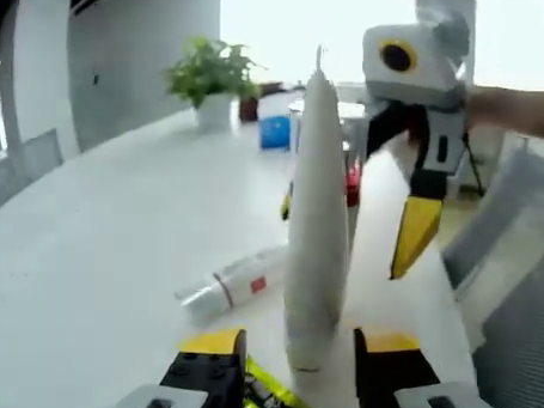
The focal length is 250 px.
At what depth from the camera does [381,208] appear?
1.154 ft

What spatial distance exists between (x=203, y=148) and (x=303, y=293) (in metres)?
0.625

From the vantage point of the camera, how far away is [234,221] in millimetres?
336

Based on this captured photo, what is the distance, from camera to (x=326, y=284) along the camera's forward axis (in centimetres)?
8.5

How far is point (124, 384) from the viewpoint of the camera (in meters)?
0.136

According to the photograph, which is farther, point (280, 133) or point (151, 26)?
point (151, 26)

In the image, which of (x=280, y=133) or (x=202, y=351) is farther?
(x=280, y=133)

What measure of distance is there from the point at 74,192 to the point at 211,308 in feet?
1.742

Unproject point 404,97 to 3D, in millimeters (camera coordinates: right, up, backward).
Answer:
(99, 83, -163)

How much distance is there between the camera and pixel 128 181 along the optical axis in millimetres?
500

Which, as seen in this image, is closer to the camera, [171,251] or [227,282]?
[227,282]

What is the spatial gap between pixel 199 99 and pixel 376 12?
1861mm

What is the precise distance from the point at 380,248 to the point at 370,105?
0.164 metres

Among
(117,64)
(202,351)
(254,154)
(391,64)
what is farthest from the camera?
(117,64)

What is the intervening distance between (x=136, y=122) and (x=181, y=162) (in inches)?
91.84

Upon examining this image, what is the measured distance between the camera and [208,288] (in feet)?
0.648

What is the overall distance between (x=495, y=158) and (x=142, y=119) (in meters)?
3.393

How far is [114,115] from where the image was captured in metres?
2.317

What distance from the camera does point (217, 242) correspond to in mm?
297

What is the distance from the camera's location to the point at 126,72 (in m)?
2.092

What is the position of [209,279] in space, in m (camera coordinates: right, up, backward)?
(-0.054, -0.064, -0.207)

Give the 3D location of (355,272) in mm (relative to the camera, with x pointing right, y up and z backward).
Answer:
(85, -69, -243)

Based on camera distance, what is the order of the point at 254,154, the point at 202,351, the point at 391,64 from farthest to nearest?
the point at 254,154 → the point at 391,64 → the point at 202,351
